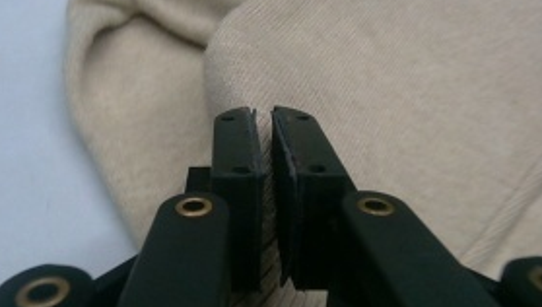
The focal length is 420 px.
point-to-point distance the surface at (x=284, y=243)–the surface at (x=441, y=2):
0.157 m
measured depth of the surface at (x=405, y=92):
0.171 m
the surface at (x=138, y=193) observed depth:
0.137 m
point-to-point distance the surface at (x=321, y=220)–the surface at (x=210, y=16):
0.136 m
